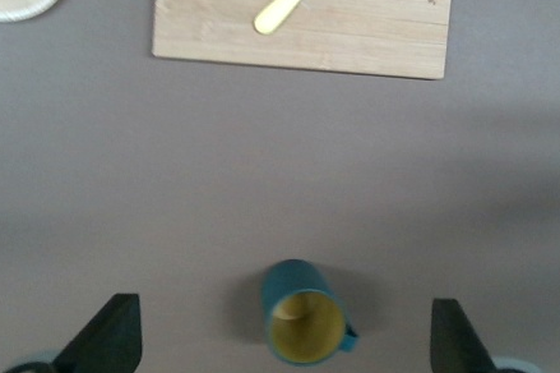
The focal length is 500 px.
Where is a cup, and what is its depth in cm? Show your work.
Pixel: (306, 322)
Edges: (277, 265), (322, 360)
Size in the image = √((322 - 277)² + (360 - 265)²) = 105 px
Real size ≈ 11.2 cm
Distance from the camera = focal length × real size / size in the image = 500 × 11.2 / 105 = 53.3 cm
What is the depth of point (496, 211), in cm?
63.1
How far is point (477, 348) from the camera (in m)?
0.12
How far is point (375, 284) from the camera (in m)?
0.61
